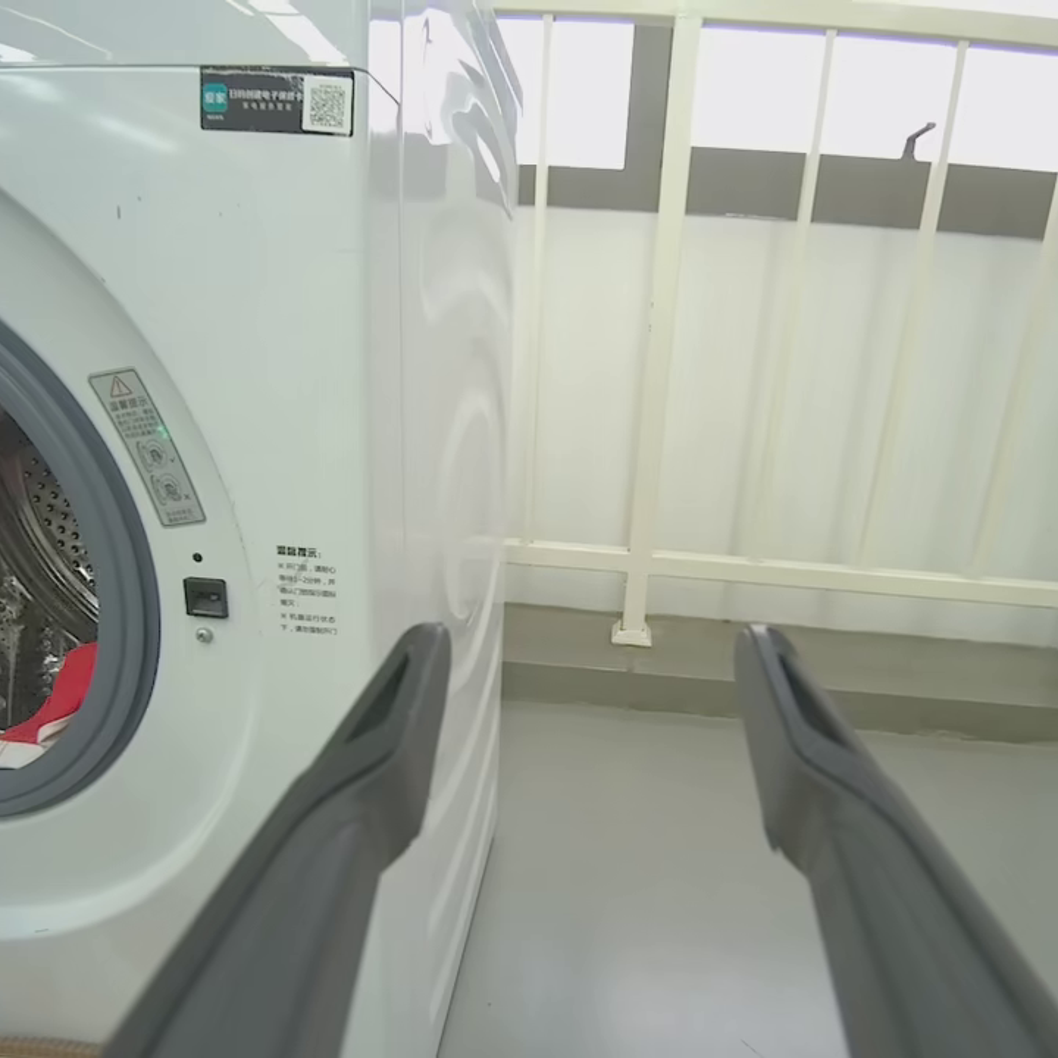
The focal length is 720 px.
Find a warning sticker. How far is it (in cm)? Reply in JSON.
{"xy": [135, 416], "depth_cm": 35.7}
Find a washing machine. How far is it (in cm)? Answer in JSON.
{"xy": [71, 247], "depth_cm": 31.9}
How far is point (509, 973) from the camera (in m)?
0.718
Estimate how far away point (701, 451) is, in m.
1.290
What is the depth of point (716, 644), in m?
1.314
